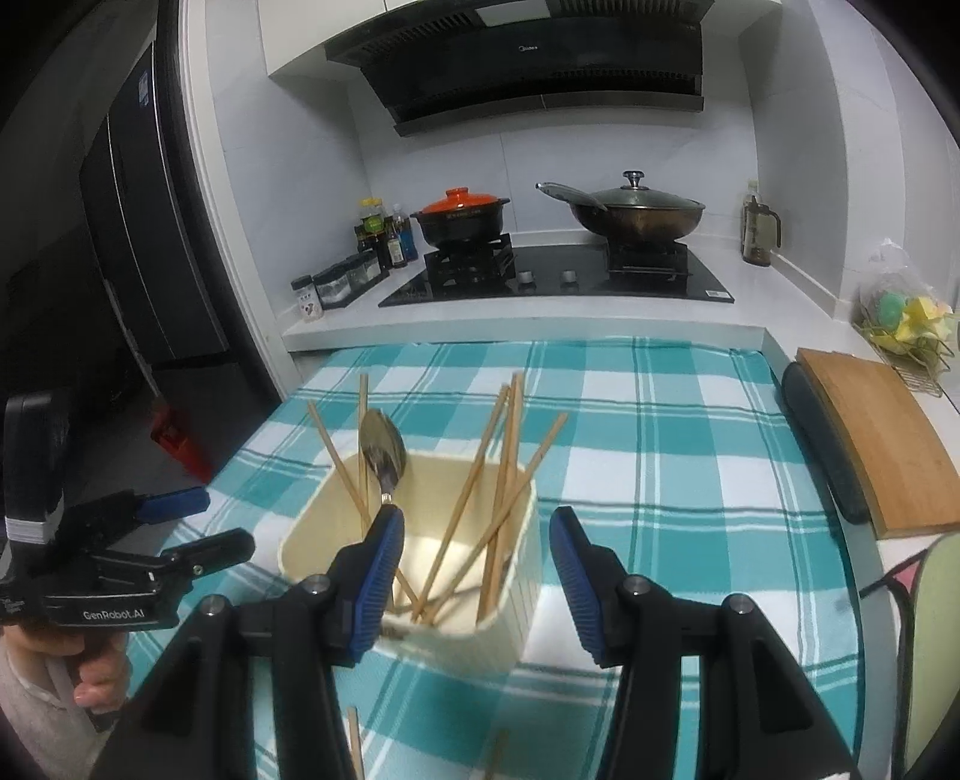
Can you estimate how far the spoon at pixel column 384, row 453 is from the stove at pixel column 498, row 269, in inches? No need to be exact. About 27 in.
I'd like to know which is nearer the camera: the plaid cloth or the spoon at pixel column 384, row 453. The spoon.
